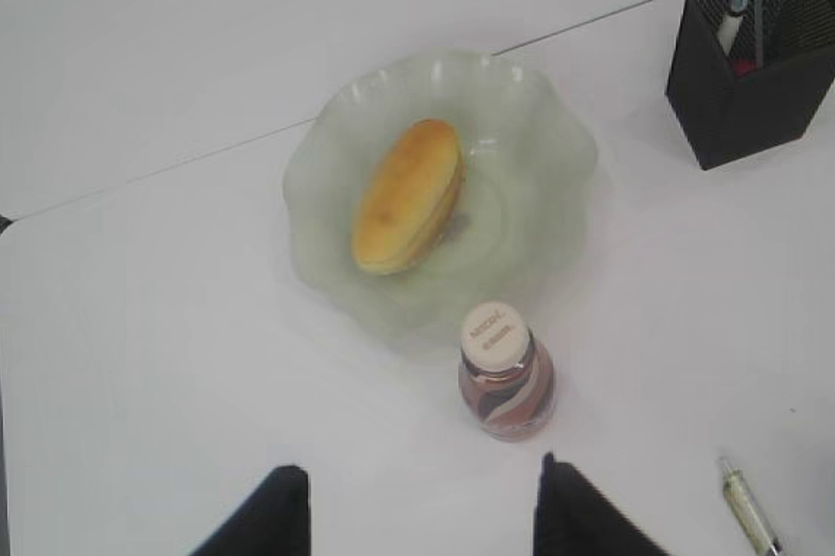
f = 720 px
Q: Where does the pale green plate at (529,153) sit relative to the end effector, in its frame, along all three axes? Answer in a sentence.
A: Shift 83 mm to the right, 2 mm up and 432 mm forward.
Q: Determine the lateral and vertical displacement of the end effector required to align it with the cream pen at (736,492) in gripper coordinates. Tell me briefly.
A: Shift 195 mm to the right and 179 mm down.
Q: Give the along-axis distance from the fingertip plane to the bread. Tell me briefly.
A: 379 mm ahead.
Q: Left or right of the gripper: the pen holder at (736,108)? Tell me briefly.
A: Right for the pen holder.
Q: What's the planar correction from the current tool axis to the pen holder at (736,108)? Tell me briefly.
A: Go 198 mm to the right and 38 mm up.
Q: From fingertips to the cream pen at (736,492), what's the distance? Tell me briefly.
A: About 382 mm from the cream pen at (736,492).
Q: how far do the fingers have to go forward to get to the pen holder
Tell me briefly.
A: It's 365 mm.
